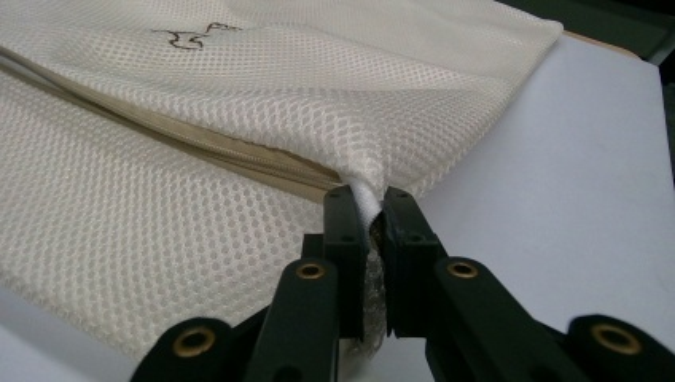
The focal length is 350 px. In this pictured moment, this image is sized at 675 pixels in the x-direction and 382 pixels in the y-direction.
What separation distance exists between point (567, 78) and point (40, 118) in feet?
1.324

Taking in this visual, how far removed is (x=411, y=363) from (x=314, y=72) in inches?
7.72

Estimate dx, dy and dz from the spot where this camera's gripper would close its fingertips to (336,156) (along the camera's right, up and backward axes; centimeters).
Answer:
(-0.9, 1.9, -1.7)

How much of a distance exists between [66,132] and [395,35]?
267 mm

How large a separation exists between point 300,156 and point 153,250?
7.1cm

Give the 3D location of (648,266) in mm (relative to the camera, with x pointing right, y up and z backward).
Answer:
(174, -42, -191)

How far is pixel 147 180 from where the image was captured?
0.170m

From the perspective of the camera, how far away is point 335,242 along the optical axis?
0.076 metres

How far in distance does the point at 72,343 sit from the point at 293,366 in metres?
0.115

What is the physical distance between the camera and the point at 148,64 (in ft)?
0.747

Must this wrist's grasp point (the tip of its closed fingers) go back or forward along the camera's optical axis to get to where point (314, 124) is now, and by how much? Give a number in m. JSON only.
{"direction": "forward", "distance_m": 0.028}

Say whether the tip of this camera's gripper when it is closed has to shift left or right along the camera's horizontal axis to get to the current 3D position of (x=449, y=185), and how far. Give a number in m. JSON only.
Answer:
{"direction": "right", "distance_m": 0.060}

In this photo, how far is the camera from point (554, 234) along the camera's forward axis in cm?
19.7

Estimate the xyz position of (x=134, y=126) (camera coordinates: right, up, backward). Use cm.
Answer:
(-11.0, 3.5, -18.7)

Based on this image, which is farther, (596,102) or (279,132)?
(596,102)

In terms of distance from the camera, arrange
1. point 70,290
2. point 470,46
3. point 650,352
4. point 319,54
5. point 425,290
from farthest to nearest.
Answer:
point 470,46
point 319,54
point 70,290
point 425,290
point 650,352

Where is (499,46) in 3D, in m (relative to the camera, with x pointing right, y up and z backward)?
(0.153, 0.135, -0.324)

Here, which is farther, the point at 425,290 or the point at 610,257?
the point at 610,257

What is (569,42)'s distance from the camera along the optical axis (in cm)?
36.7

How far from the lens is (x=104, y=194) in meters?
0.168

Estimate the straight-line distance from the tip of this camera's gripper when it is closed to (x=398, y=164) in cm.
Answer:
4.0

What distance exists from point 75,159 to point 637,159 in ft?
1.197

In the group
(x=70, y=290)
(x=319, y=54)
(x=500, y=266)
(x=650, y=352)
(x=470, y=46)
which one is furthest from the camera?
(x=470, y=46)

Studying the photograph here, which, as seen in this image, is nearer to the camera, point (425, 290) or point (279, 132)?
point (425, 290)

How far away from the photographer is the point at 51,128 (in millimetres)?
191

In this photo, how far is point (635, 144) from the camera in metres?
0.264

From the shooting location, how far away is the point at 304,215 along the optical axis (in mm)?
144
